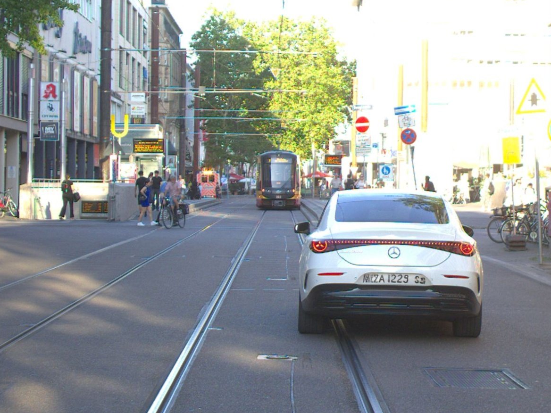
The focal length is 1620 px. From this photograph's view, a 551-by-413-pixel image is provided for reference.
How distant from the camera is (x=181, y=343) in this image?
15.3 metres

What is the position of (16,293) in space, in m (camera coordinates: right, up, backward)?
(-3.51, -1.17, -22.00)

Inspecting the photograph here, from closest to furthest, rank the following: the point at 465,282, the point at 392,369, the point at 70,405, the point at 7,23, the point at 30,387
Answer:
the point at 70,405 → the point at 30,387 → the point at 392,369 → the point at 465,282 → the point at 7,23

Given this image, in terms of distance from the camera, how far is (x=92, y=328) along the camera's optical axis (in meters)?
16.8

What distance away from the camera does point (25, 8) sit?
39.6 meters

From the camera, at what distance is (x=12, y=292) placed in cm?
2221

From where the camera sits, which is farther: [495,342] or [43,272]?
[43,272]

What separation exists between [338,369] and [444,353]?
183 cm

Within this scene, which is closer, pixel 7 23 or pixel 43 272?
pixel 43 272

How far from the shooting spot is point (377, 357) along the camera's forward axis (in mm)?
14626

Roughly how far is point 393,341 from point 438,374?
2.55 metres

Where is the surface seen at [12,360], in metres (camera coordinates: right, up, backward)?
(-2.24, -1.31, -13.82)

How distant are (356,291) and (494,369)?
176 centimetres

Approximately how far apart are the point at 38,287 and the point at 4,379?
10.6m

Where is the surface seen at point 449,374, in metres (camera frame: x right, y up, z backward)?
(1.43, -1.37, -13.28)

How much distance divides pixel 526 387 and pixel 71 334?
5.37 meters

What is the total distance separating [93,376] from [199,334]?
3653mm

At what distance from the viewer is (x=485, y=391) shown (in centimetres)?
1202

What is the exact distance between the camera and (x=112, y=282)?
80.5 feet

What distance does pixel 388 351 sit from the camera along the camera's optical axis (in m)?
14.8

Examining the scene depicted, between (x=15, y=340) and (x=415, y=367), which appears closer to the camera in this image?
(x=415, y=367)

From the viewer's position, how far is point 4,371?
13.0m

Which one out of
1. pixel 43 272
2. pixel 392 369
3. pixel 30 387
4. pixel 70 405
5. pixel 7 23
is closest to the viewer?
pixel 70 405
